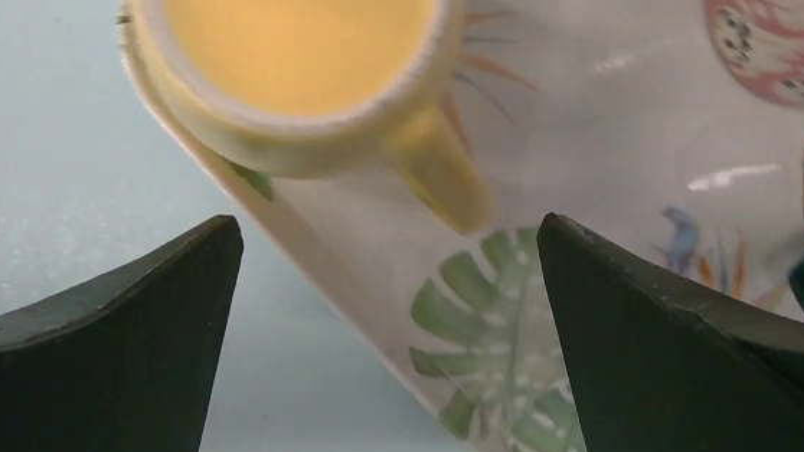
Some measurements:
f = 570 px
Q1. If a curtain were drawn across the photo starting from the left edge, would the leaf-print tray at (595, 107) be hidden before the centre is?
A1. no

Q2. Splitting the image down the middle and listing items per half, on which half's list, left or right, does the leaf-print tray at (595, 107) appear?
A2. right

